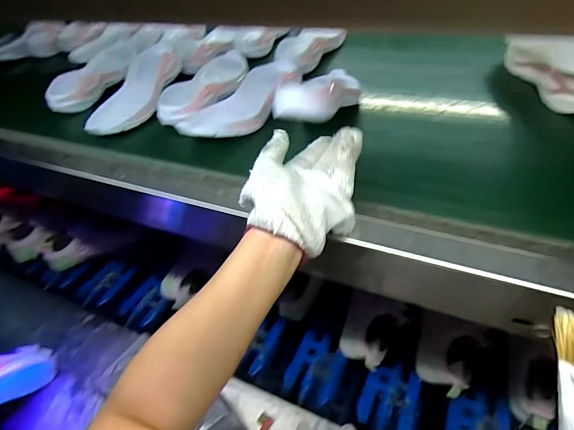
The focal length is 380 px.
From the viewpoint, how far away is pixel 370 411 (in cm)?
65.5

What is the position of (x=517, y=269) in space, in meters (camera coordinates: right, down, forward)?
(0.205, 0.049, 0.337)

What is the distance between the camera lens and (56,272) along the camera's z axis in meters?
0.97

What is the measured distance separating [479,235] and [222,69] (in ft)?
1.78

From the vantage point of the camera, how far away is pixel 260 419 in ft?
2.06

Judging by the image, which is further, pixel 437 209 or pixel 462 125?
pixel 462 125

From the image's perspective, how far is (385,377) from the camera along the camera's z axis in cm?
67.5

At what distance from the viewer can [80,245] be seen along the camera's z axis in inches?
38.29

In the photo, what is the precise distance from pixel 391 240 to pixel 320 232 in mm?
81

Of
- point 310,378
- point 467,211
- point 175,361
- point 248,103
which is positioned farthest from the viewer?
point 310,378

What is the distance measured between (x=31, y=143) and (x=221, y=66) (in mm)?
353

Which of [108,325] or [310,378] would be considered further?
[108,325]

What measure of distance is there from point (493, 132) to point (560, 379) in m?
0.39

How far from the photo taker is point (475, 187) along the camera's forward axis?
428mm

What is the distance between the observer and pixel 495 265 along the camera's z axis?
34.3 cm

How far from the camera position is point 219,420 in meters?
0.55

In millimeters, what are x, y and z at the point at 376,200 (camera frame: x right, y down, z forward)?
(101, -17, 424)

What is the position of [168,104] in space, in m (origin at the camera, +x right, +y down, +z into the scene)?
(-0.185, -0.174, 0.591)

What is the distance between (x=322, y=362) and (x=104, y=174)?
520mm

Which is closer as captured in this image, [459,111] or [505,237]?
[505,237]

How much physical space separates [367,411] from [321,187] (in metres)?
0.48

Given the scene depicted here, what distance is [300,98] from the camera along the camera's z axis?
463 mm

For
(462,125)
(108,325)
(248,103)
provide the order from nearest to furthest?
(462,125) → (248,103) → (108,325)
